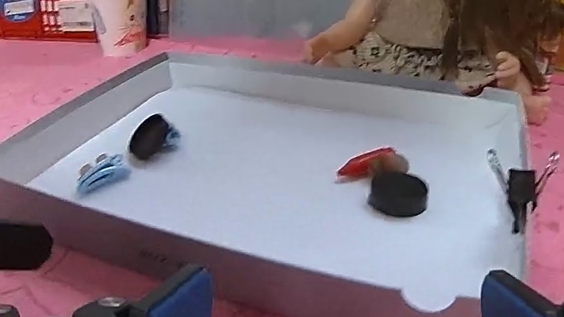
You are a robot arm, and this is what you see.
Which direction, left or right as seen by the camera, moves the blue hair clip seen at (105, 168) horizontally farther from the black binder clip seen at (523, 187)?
left
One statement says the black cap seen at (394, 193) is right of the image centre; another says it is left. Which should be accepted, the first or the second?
the first
